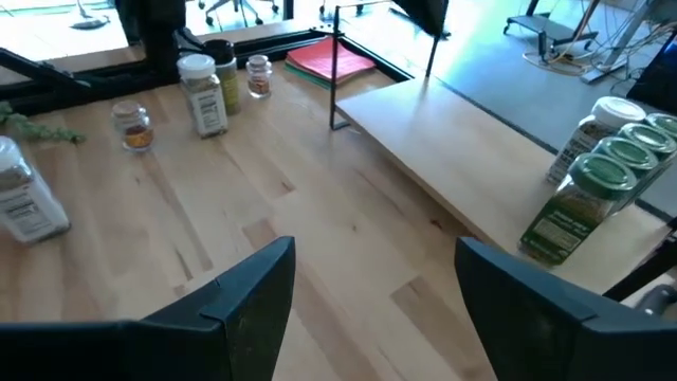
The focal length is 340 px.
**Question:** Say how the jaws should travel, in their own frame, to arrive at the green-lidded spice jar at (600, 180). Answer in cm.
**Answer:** Right: 19.2cm / down: 3.0cm / forward: 16.1cm

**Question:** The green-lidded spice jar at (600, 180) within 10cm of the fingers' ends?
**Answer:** No

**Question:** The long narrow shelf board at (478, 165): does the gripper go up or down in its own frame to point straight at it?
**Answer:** Down

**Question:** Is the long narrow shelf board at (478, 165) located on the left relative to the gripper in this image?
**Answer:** No

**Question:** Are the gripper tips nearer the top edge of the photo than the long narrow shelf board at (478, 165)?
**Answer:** No

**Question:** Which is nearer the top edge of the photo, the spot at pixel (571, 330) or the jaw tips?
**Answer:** The jaw tips

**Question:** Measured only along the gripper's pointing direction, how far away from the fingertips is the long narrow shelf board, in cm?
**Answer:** Around 32.8cm

